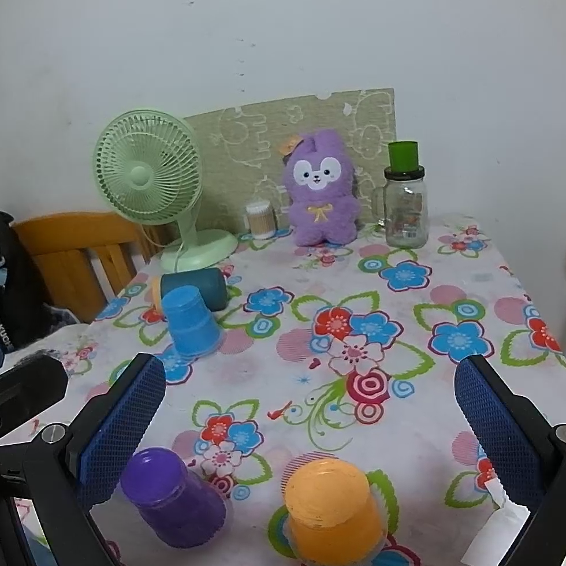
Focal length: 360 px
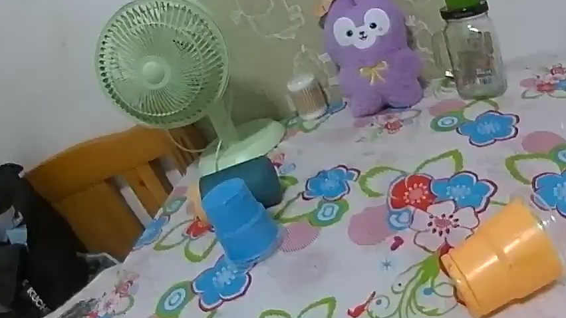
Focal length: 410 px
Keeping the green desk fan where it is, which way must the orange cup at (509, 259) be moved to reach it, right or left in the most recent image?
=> left
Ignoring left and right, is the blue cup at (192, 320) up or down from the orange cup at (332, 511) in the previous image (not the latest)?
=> up
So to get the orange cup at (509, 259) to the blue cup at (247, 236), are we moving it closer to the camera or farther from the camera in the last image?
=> farther
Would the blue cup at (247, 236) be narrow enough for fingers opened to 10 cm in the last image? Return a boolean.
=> true
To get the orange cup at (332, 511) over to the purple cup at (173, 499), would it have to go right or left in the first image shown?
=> left
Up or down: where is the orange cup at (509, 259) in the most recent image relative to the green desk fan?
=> down
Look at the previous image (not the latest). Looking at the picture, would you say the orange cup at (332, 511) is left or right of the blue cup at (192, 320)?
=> right
